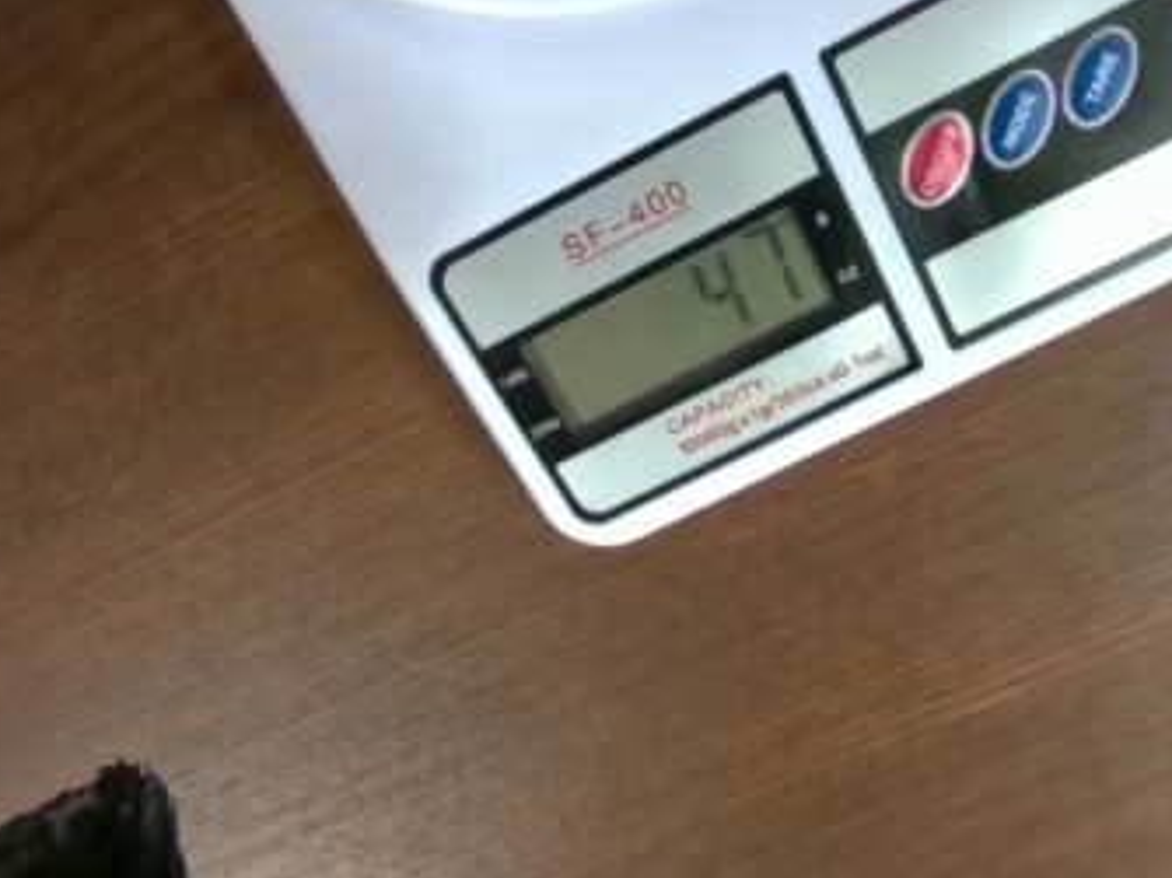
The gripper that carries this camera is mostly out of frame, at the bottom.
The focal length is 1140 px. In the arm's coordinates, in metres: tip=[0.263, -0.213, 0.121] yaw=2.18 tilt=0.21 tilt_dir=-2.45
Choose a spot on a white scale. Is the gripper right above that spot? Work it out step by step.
White scale: pixel (785, 120)
Where the gripper would land: (737, 480)
Error right in the picture: about 0.007 m
Error up in the picture: about 0.063 m
Picture right, in the arm's axes = (cos(yaw), sin(yaw)) = (cos(2.18), sin(2.18)) = (-0.572, 0.820)
Picture up, in the arm's axes = (-sin(yaw), cos(yaw)) = (-0.820, -0.572)
Move = error right * picture right + error up * picture up = 0.007 * (-0.572, 0.820) + 0.063 * (-0.820, -0.572) = (-0.056, -0.030) m
Goal = tip + move = (0.263, -0.213) + (-0.056, -0.030) = (0.207, -0.243) m
Distance to move = sqrt((-0.056)^2 + (-0.030)^2) = 0.064 m
Lined up (within 0.02 m)? 0.064 >= 0.02, so no
